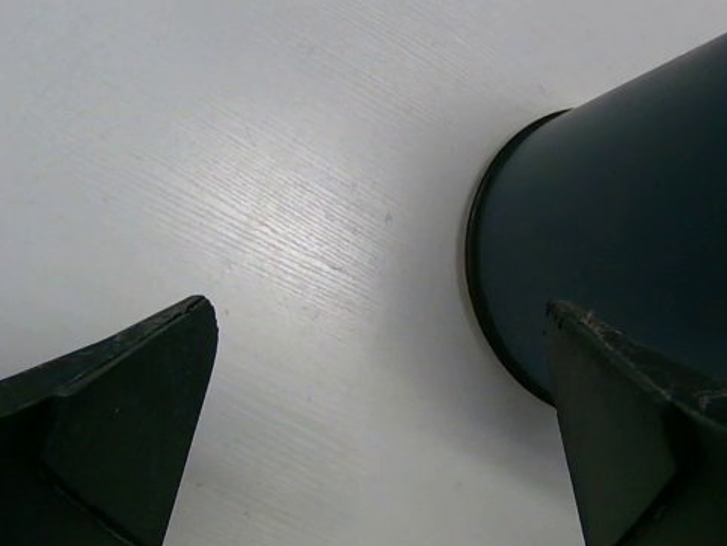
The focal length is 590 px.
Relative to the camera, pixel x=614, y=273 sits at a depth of 26.5 cm.
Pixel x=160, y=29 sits 37.4 cm from the camera.
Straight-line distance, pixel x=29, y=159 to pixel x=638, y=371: 36.2 cm.
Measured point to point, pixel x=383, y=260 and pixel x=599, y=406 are 30.1 cm apart.
